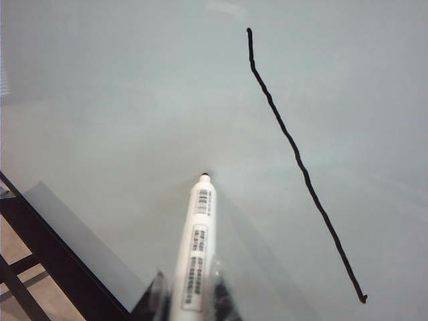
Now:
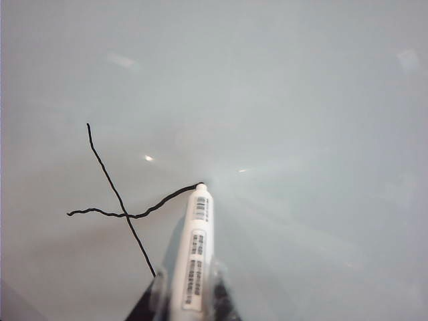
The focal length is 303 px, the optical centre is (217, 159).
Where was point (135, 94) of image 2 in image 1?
out of view
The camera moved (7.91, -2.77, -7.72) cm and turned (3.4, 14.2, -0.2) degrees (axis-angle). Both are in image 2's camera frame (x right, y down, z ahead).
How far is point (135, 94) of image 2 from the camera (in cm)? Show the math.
Match in image 1: out of view, so can't triangulate
Estimated depth: about 23.3 cm
